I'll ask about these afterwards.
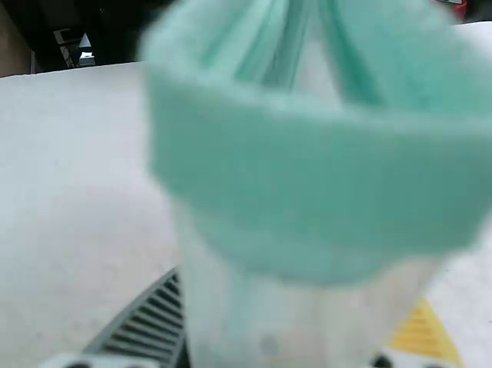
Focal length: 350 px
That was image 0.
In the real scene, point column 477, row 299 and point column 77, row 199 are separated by 31 centimetres, point to point.
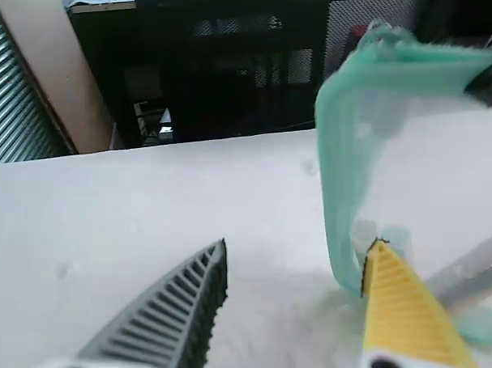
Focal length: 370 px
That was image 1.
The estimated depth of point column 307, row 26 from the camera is 52 centimetres.
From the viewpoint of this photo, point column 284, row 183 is 42 centimetres away.
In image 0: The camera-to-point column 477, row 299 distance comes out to 24 centimetres.
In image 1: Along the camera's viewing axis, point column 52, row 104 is 107 centimetres out.
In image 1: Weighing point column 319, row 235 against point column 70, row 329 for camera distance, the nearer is point column 70, row 329.
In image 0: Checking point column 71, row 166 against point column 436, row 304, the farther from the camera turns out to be point column 71, row 166.
